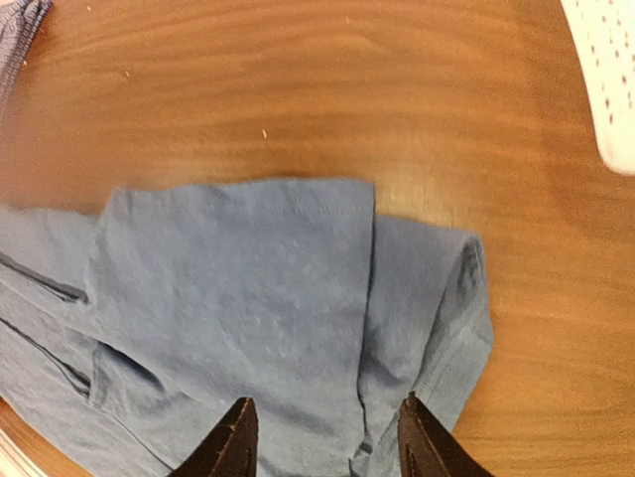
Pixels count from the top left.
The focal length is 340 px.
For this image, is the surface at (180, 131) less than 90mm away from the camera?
No
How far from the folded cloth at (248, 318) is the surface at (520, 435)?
Around 174mm
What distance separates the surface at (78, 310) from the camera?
Around 204mm
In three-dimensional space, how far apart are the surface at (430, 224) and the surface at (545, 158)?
Around 79mm
